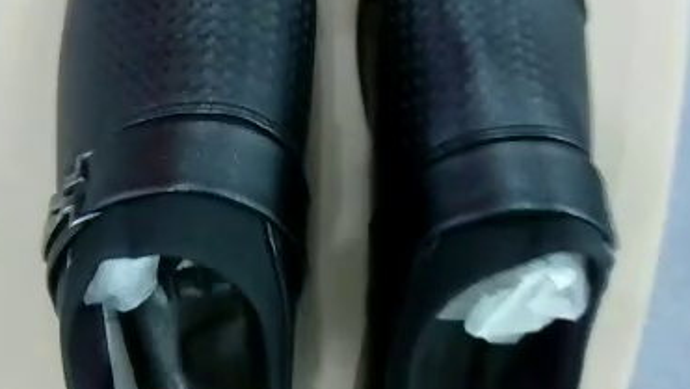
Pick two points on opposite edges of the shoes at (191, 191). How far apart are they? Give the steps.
Actual span ~ 7.1 cm
Edges: (57, 186), (308, 196)
Span in pixels = sqrt((308 - 57)**2 + (196 - 186)**2) = 251 px
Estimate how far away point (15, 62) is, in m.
0.23
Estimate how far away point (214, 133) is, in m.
0.17
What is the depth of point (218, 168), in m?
0.16
